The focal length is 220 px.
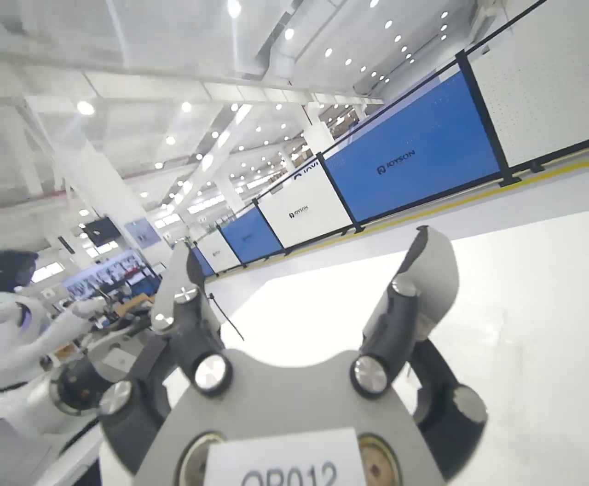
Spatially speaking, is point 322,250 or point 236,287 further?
point 236,287

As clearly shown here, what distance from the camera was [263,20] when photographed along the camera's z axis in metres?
4.63

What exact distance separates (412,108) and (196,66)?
5329mm

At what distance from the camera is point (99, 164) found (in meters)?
4.80

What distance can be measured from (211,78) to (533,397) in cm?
698.4

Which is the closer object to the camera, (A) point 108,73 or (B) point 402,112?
(B) point 402,112

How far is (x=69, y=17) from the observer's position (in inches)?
124.66

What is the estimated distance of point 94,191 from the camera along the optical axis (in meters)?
4.70

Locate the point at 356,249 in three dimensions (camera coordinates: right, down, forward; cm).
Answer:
(62.4, 17.9, 216.4)

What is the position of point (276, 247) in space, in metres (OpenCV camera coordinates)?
(-0.321, 0.252, 3.422)

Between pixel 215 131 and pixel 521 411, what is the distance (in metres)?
7.81

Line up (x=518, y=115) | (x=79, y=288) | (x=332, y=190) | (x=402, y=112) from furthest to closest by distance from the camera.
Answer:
1. (x=79, y=288)
2. (x=332, y=190)
3. (x=402, y=112)
4. (x=518, y=115)

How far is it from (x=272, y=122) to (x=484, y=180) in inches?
243.83

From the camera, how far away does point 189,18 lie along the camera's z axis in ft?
12.99

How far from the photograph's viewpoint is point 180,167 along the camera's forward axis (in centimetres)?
672.6

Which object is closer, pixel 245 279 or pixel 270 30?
pixel 245 279

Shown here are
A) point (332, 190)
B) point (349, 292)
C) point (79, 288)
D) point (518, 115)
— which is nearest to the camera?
point (349, 292)

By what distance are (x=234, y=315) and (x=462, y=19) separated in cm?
870.3

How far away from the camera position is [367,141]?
2140 mm

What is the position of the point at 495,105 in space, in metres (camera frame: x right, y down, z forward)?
(1.418, -0.902, 1.482)

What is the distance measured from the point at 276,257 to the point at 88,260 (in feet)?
18.25

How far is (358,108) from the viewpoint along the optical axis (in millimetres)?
6955

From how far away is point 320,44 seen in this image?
18.677ft
